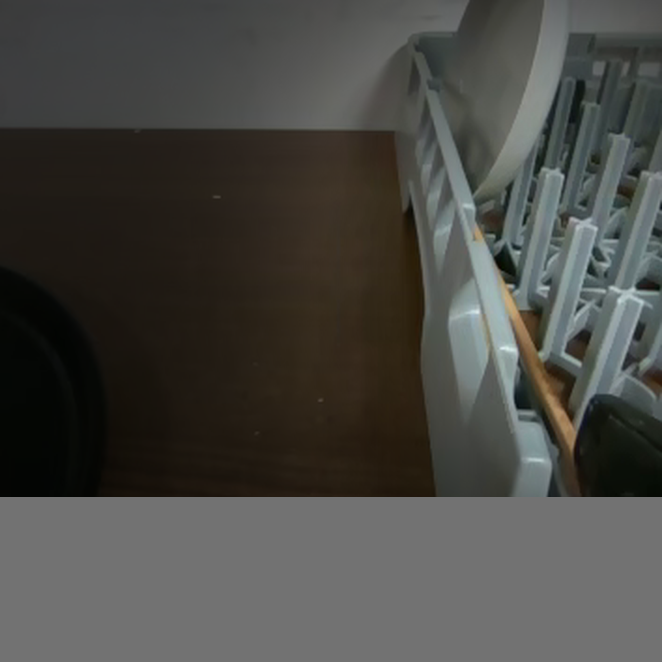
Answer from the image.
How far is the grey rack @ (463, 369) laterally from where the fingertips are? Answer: right by 3.0 inches
